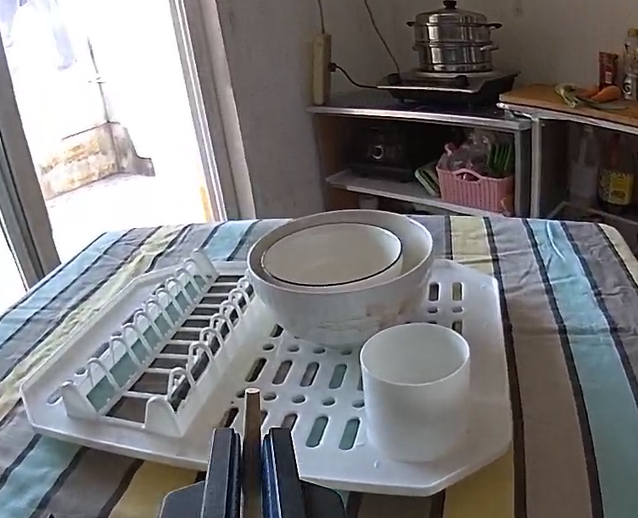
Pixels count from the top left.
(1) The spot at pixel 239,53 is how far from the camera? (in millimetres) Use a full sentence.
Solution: Looking through the camera, the spot at pixel 239,53 is about 1443 mm away.
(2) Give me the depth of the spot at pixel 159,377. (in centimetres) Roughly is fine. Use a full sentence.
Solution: The spot at pixel 159,377 sits 42 cm from the camera.
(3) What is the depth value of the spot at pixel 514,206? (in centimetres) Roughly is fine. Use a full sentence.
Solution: In camera coordinates, the spot at pixel 514,206 has a depth of 137 cm.
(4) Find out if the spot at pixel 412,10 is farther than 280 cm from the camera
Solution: No
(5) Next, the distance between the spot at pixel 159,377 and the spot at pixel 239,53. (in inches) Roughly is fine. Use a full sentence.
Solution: The vector from the spot at pixel 159,377 to the spot at pixel 239,53 has a length of 49 in.
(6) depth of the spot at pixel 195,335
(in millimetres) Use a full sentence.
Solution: The spot at pixel 195,335 appears at a camera distance of 475 mm.
